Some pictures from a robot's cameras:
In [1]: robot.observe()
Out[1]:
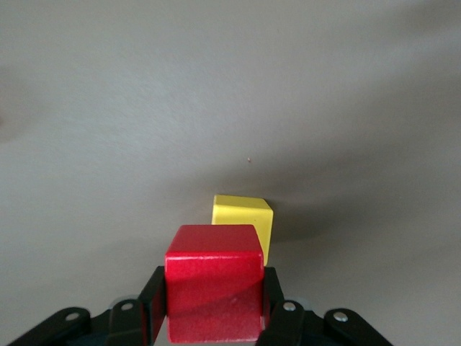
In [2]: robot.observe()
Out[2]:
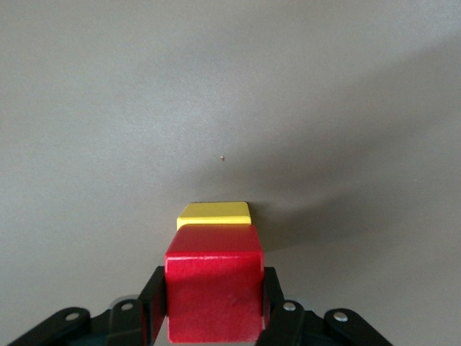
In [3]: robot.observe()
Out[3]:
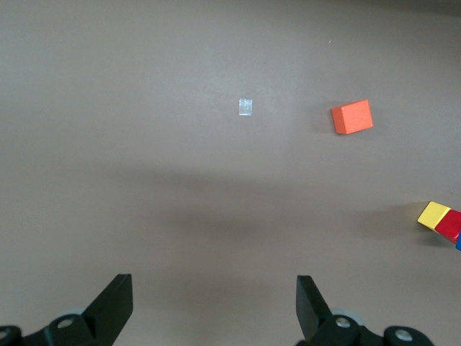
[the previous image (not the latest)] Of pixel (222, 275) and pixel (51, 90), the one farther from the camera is pixel (51, 90).
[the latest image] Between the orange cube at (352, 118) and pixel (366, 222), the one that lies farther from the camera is pixel (366, 222).
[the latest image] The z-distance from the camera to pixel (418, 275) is 0.598 metres.
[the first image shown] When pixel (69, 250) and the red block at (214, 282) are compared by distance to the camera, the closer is the red block at (214, 282).
